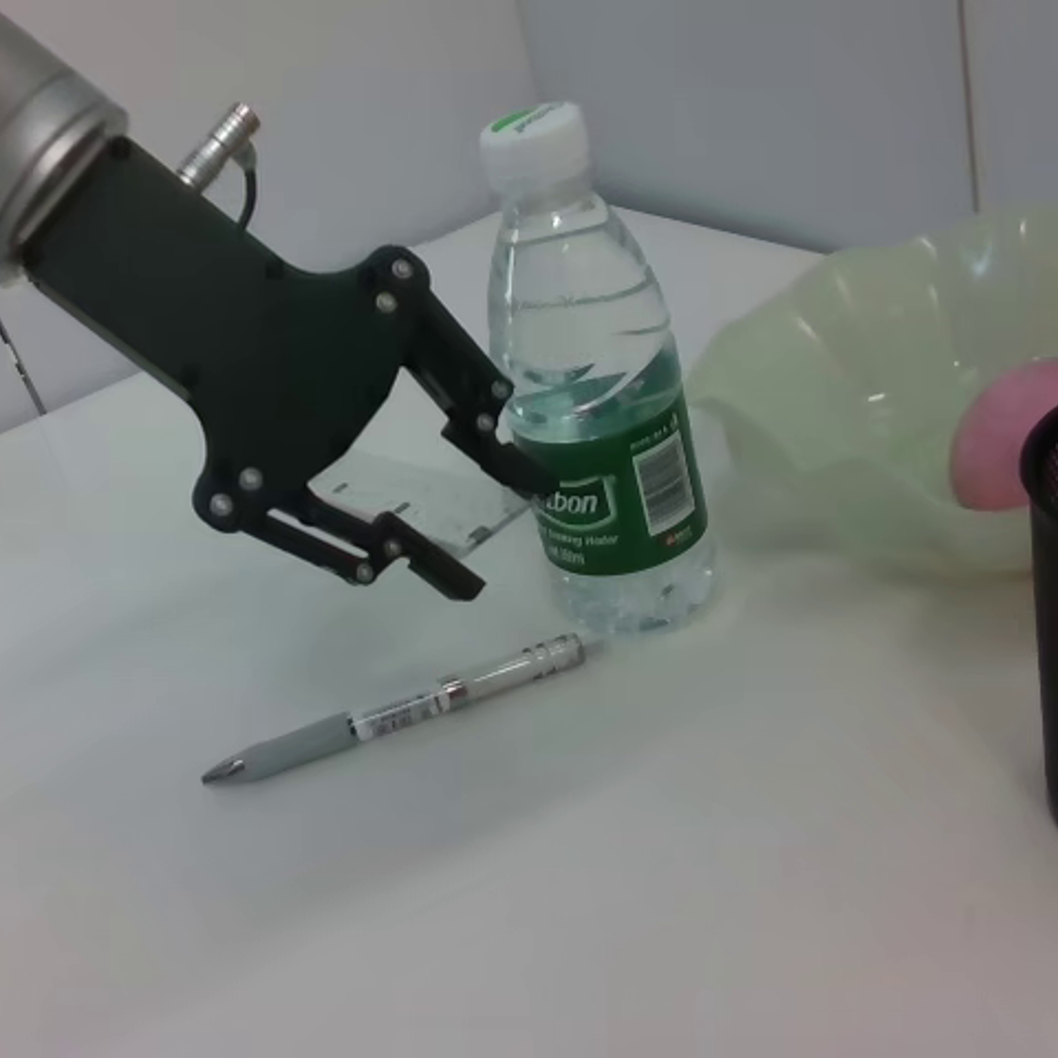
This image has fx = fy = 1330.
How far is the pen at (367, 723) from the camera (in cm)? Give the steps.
Real size ≈ 13.9 cm
Endpoints: (203, 781), (582, 648)
Size in pixels = √((582 − 203)² + (781 − 648)²) = 402 px
Distance = focal length × real size / size in pixels = 1330 × 13.9 / 402 = 46.0 cm
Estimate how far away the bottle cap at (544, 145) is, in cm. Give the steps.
Real size ≈ 3.2 cm
Endpoints: (483, 162), (587, 134)
Size in pixels = √((587 − 483)² + (162 − 134)²) = 108 px
Distance = focal length × real size / size in pixels = 1330 × 3.2 / 108 = 39.4 cm
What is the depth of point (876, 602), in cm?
44.9
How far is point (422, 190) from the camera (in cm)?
90.5
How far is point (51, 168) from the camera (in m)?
0.307
